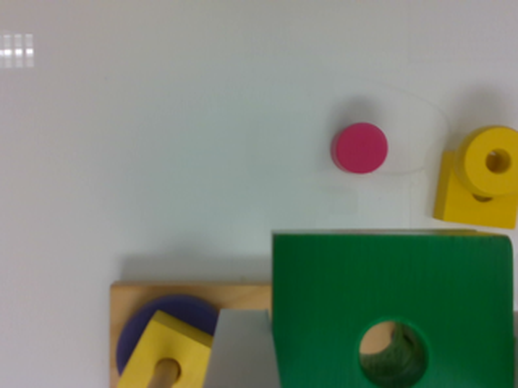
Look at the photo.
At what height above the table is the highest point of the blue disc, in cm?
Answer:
3.9 cm
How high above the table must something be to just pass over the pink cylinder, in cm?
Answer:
2.6 cm
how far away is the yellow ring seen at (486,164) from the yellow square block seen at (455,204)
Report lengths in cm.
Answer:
3.4 cm
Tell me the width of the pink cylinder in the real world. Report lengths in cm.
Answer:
3.6 cm
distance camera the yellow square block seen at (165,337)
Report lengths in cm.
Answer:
30.6 cm
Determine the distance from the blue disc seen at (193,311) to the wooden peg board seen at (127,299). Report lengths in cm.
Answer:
5.1 cm
